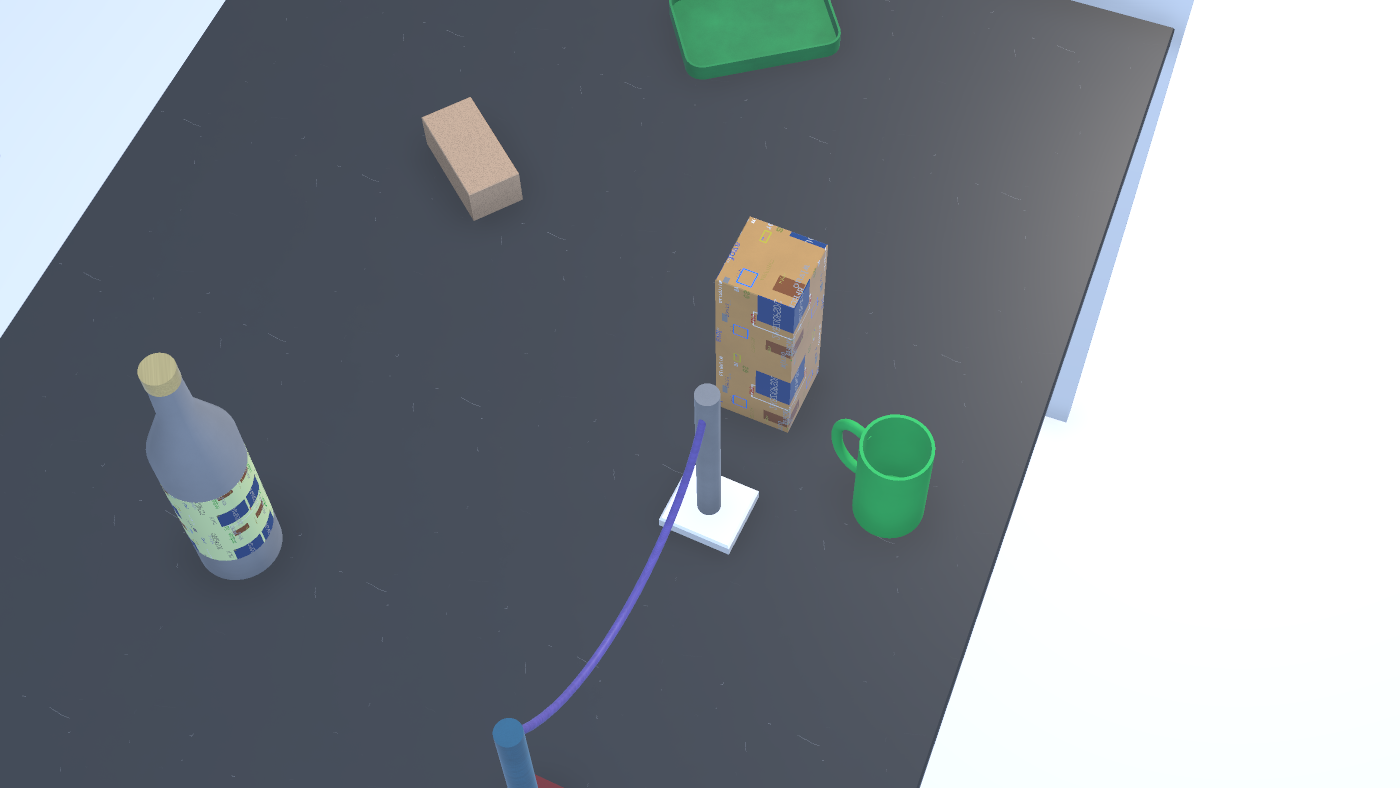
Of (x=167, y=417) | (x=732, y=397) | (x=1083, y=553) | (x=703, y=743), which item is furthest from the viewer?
(x=1083, y=553)

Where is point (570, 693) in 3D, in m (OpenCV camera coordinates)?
(-0.102, 0.236, 1.534)

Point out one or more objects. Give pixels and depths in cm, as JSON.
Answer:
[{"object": "box", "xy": [769, 322], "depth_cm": 166.9}, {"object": "bottle", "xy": [208, 476], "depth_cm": 158.7}]

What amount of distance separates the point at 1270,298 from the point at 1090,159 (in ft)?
3.333

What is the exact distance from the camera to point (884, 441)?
5.678 ft

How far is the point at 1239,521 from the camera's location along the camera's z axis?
269.3cm

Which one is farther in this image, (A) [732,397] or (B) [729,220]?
(B) [729,220]

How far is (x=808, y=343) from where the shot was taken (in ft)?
5.736

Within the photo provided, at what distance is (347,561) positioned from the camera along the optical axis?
175.3 centimetres

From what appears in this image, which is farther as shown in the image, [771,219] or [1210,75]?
[1210,75]

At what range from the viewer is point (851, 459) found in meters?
1.764

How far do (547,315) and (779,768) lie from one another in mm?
508

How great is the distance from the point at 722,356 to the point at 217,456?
17.88 inches

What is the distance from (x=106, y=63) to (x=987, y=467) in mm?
1915

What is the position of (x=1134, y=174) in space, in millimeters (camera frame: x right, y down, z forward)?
(510, -258, 2279)

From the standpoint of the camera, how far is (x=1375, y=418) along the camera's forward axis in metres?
2.774

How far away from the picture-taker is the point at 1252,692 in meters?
2.564

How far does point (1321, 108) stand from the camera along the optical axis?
3.062 meters
